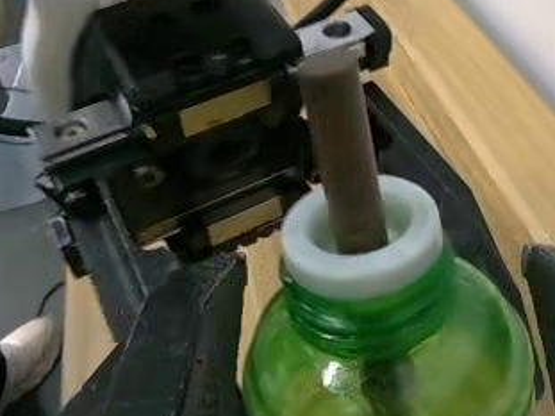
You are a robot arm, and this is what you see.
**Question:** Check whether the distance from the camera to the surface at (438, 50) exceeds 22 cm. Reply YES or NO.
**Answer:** YES.

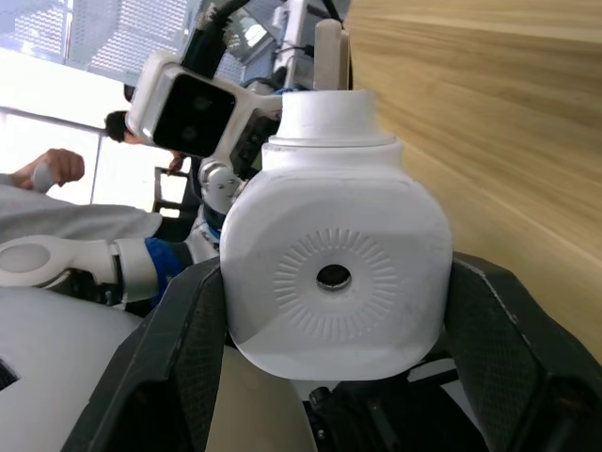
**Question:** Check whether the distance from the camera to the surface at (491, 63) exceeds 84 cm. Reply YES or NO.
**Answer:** NO.

